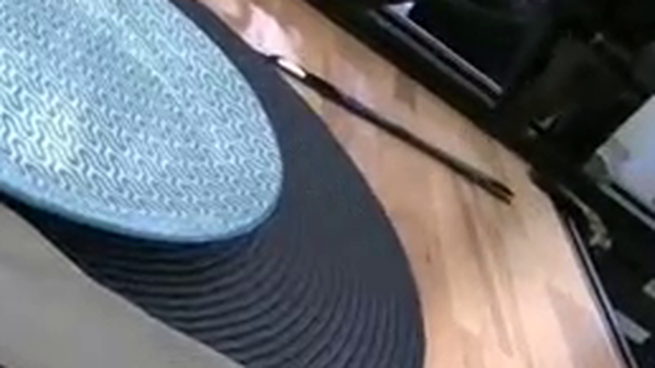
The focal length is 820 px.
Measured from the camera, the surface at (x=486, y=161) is 25 inches away.
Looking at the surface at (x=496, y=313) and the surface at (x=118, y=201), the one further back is the surface at (x=496, y=313).
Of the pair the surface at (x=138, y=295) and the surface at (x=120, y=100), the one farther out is the surface at (x=120, y=100).
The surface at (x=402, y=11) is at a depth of 28 inches.
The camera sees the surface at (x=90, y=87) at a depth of 13 inches.
